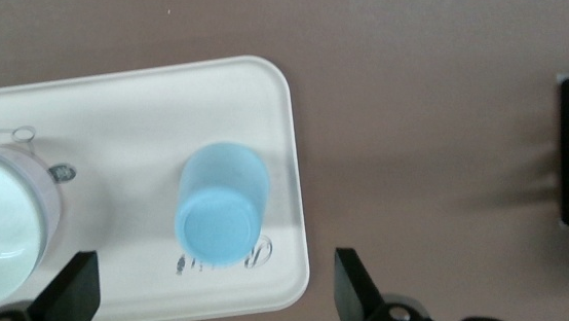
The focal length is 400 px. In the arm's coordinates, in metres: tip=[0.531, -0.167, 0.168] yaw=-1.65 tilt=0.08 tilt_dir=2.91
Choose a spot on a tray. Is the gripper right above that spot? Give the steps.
Tray: pixel (127, 130)
Going straight down, the gripper lands at: (231, 162)
Gap right in the picture ≈ -0.088 m
Gap up in the picture ≈ 0.015 m
Picture right, in the arm's axes = (cos(yaw), sin(yaw)) = (cos(-1.65), sin(-1.65)) = (-0.079, -0.997)
Picture up, in the arm's axes = (-sin(yaw), cos(yaw)) = (0.997, -0.079)
Move = gap right * picture right + gap up * picture up = -0.088 * (-0.079, -0.997) + 0.015 * (0.997, -0.079) = (0.022, 0.087) m
New position = tip + move = (0.531, -0.167) + (0.022, 0.087) = (0.553, -0.080) m
Distance to move = sqrt(0.022^2 + 0.087^2) = 0.090 m
Lined up (within 0.02 m)? 0.090 >= 0.02, so no
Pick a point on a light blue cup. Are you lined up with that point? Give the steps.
Light blue cup: pixel (225, 181)
Going straight down, the gripper lands at: (231, 162)
Gap right in the picture ≈ -0.004 m
Gap up in the picture ≈ -0.005 m
Picture right, in the arm's axes = (cos(yaw), sin(yaw)) = (cos(-1.65), sin(-1.65)) = (-0.079, -0.997)
Picture up, in the arm's axes = (-sin(yaw), cos(yaw)) = (0.997, -0.079)
Move = gap right * picture right + gap up * picture up = -0.004 * (-0.079, -0.997) + (-0.005) * (0.997, -0.079) = (-0.005, 0.004) m
New position = tip + move = (0.531, -0.167) + (-0.005, 0.004) = (0.526, -0.163) m
Distance to move = sqrt((-0.005)^2 + 0.004^2) = 0.006 m
Lined up (within 0.02 m)? 0.006 < 0.02, so yes
